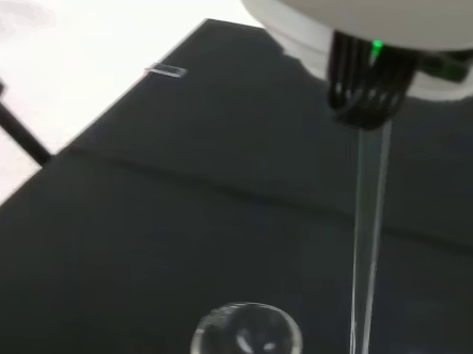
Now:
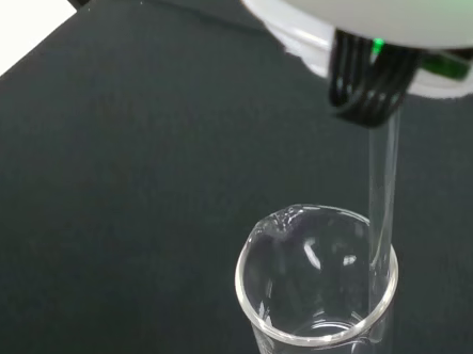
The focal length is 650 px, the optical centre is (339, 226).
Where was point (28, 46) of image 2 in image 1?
[0, 199]
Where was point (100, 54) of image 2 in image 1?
[65, 204]
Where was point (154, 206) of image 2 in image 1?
[118, 318]
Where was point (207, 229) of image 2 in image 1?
[161, 332]
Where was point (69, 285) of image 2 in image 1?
out of view
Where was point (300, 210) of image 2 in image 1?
[234, 306]
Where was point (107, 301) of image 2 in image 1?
out of view
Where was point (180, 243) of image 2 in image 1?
[141, 344]
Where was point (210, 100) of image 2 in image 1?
[157, 235]
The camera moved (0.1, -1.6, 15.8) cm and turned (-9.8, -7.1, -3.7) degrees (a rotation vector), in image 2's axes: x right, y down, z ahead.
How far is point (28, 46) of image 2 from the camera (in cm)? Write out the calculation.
Same point in image 1: (0, 199)
Lens distortion: small
With the camera's turn undone = (0, 199) rotated by (9.8, 7.1, 3.7) degrees = (96, 71)
Shift in x = 96 − 28 = 68 px
Pixels from centre = 96 − 339 = -243 px
Depth = (focal length × move right − pixels from centre × move ahead) / shift = (650 × 0.1 − (-243) × 15.8) / 68 = (65 − (-3839.4)) / 68 = 3904.4 / 68 = 57.4 cm
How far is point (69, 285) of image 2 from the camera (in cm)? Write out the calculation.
Same point in image 1: out of view, so can't triangulate
Depth by eye ≈ 38.7 cm
